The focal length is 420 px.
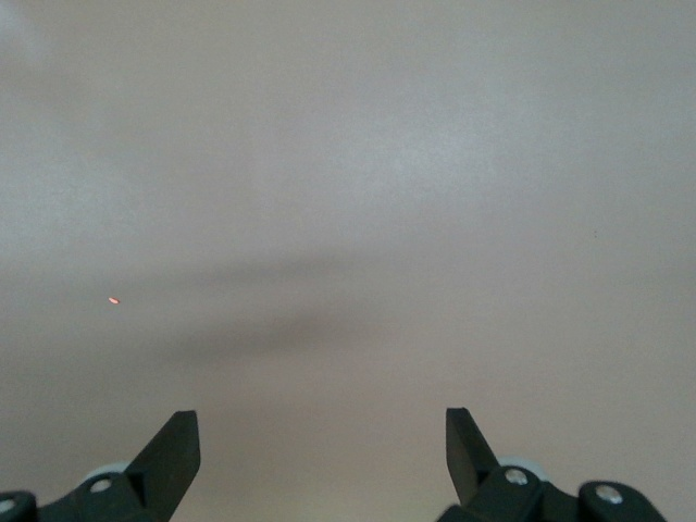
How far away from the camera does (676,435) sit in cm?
63.2

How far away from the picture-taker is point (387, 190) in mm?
592

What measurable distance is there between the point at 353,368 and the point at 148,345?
31.3 centimetres

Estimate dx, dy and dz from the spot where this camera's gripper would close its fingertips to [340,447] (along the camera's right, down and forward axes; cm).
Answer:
(-0.4, 22.6, 48.4)

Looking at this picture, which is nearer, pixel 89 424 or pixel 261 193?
pixel 261 193

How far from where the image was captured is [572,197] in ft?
1.924

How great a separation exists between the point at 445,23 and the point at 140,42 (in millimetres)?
416

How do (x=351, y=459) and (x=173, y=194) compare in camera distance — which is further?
(x=351, y=459)

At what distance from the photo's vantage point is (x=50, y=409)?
65.1 centimetres

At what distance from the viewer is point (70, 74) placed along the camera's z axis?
0.581 metres

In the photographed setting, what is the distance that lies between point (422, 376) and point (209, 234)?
1.237 feet

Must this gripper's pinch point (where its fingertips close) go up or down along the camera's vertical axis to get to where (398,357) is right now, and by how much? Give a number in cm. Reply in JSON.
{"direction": "down", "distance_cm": 8.1}

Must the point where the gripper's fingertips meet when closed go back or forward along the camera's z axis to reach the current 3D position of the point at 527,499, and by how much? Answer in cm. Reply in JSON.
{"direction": "back", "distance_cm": 6.8}

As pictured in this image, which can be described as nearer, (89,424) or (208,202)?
(208,202)

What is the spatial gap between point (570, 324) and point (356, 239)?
337mm

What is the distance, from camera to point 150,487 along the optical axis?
11.7 centimetres

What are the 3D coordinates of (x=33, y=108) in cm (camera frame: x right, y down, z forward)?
(-44.9, -21.8, 58.9)

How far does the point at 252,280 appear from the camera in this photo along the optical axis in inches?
24.21

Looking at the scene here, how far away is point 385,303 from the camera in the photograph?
0.615 m

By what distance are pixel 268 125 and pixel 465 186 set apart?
0.947 feet

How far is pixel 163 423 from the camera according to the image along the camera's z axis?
2.131ft

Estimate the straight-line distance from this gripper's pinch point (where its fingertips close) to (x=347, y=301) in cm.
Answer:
45.2

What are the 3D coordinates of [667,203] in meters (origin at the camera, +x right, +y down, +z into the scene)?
(0.444, -0.083, 0.584)

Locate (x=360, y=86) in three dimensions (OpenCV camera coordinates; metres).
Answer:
(0.013, -0.241, 0.573)

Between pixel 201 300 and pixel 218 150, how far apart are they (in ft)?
0.718
